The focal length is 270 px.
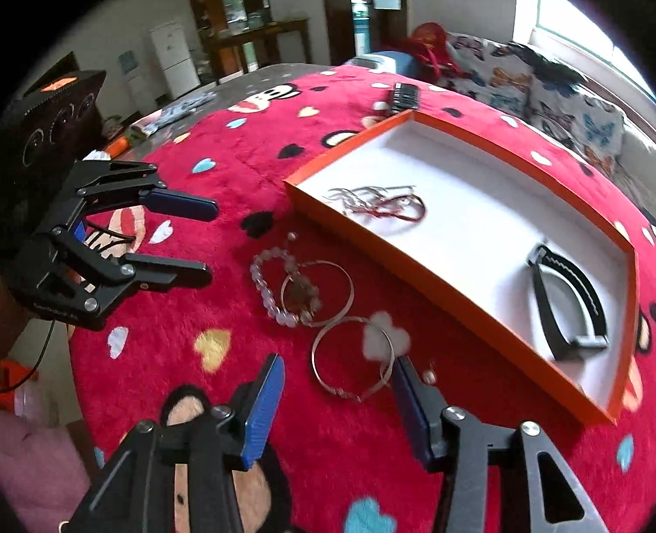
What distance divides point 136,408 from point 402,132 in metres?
0.372

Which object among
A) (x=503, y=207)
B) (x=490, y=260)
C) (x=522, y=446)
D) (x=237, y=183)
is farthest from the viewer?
(x=237, y=183)

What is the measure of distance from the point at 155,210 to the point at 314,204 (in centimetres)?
11.8

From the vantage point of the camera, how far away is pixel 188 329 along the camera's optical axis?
174mm

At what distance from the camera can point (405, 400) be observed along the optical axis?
0.291 feet

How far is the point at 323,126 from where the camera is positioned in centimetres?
32.4

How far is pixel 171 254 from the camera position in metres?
0.220

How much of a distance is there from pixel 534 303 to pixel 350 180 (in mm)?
188

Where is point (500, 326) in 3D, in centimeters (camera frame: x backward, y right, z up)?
(-11.9, 9.2, -3.0)

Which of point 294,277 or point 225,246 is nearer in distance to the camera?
point 294,277

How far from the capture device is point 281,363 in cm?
11.3

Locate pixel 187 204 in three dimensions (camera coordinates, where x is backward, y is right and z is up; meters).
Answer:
(-0.166, -0.098, 0.045)

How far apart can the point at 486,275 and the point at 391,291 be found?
7.3cm

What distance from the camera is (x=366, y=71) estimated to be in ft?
1.567

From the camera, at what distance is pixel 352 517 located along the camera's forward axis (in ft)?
0.316

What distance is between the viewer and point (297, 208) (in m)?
0.221

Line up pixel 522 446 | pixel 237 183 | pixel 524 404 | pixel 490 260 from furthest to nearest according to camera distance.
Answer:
pixel 237 183 > pixel 490 260 > pixel 524 404 > pixel 522 446

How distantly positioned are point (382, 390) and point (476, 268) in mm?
109

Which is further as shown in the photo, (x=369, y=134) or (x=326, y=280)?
(x=369, y=134)

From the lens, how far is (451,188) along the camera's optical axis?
222 mm

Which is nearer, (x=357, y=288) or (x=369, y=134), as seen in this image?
(x=357, y=288)

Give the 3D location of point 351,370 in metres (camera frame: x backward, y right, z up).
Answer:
(-0.147, 0.013, -0.060)

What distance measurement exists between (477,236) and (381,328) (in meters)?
0.110
